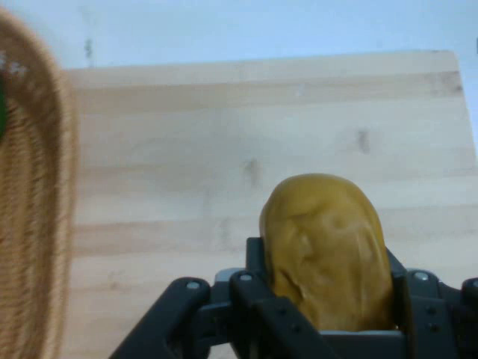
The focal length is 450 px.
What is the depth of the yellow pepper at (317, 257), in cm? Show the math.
Real size ≈ 4.0 cm
Edges: (266, 267), (384, 245)
Size in pixels = √((384 - 266)² + (267 - 245)²) = 120 px
Depth = focal length × real size / size in pixels = 450 × 4.0 / 120 = 15.0 cm
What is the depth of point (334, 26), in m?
0.423
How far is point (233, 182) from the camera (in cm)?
37.4
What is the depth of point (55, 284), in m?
0.274
